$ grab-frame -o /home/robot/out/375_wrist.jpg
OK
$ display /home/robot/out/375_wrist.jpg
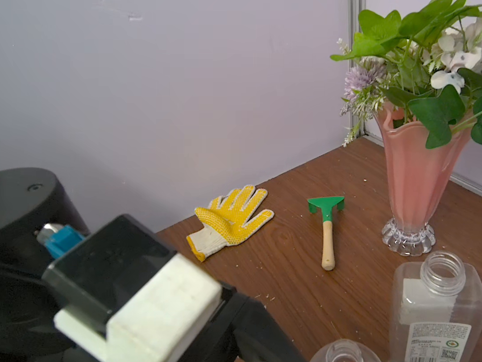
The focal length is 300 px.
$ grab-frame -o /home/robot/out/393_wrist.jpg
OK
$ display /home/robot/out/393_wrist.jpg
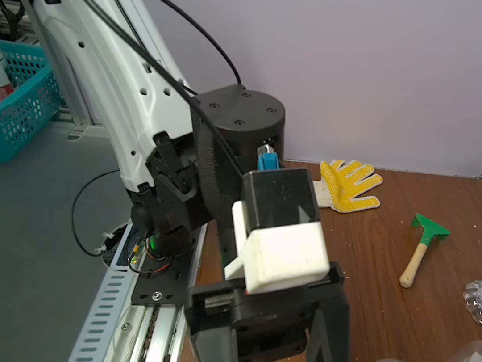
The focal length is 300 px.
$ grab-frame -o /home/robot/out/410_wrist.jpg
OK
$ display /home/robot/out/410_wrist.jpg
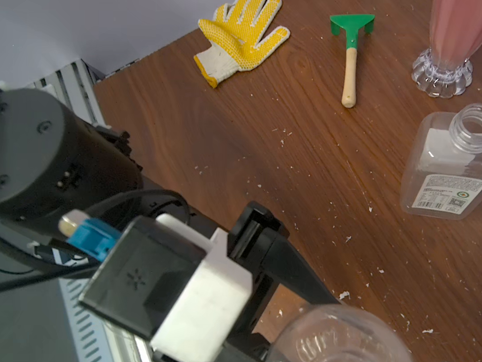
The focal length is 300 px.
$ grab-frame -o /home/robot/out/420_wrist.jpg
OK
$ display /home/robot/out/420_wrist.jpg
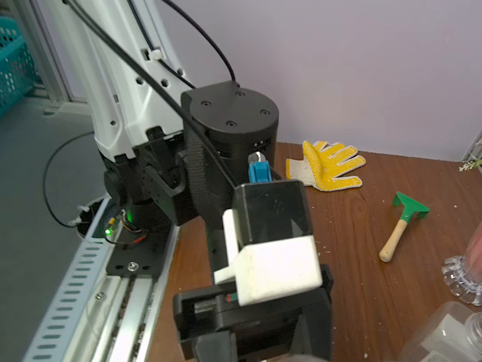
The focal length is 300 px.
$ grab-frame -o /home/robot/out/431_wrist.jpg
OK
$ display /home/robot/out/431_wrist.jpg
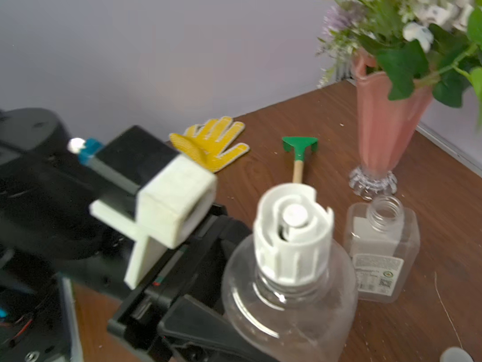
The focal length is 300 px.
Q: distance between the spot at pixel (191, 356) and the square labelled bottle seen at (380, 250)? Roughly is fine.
234 mm
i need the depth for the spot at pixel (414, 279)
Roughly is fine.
401 mm
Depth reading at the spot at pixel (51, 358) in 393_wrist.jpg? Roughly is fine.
432 mm
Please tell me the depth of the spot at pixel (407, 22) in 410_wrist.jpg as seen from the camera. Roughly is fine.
505 mm
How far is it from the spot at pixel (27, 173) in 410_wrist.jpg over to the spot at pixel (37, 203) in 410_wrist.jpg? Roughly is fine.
13 mm
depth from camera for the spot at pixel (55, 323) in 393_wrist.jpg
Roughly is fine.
466 mm
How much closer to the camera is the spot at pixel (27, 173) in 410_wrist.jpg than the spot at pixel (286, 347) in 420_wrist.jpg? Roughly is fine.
38 mm
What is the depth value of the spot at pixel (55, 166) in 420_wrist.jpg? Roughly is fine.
647 mm
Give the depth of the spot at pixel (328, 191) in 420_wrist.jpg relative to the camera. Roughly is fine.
621 mm
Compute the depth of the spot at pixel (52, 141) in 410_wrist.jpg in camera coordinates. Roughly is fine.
160 mm
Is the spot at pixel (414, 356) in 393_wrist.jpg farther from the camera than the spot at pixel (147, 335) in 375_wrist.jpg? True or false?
true
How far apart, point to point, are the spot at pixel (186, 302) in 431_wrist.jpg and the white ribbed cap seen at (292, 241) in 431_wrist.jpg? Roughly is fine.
95 mm
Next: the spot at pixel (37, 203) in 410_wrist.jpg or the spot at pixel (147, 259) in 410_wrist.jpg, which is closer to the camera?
the spot at pixel (147, 259) in 410_wrist.jpg
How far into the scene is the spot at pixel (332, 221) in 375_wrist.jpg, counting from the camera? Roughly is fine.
573 mm
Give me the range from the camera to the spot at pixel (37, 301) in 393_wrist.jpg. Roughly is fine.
491 mm
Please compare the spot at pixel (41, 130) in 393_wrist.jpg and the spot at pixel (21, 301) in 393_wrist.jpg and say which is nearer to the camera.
the spot at pixel (21, 301) in 393_wrist.jpg
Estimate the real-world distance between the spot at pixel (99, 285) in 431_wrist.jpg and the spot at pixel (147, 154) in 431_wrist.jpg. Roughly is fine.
126 mm
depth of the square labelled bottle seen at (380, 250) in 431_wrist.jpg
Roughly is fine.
317 mm
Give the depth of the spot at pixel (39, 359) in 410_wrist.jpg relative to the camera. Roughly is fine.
437 mm
